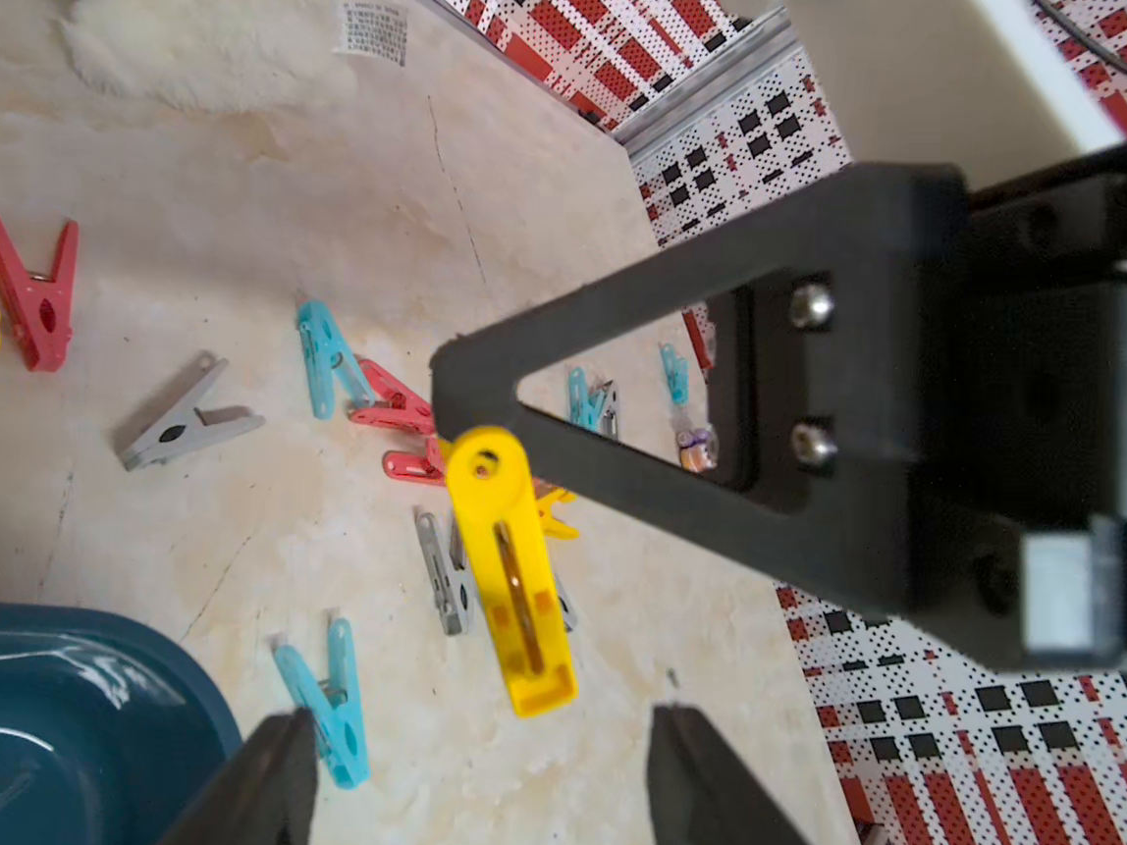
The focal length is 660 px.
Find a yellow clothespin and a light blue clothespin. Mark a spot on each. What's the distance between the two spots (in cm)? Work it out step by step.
Yellow clothespin: at (492, 485), depth ≈ 9.7 cm
Light blue clothespin: at (335, 706), depth ≈ 25.5 cm
Difference in the image plane ≈ 12.0 cm
Depth difference = 25.5 − 9.7 = 15.8 cm
Distance = √(difference in the image plane² + depth difference²) = √(12.0² + 15.8²) = 19.8 cm
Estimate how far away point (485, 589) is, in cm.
10.1
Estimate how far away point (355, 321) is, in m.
0.35
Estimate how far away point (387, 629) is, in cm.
29.4
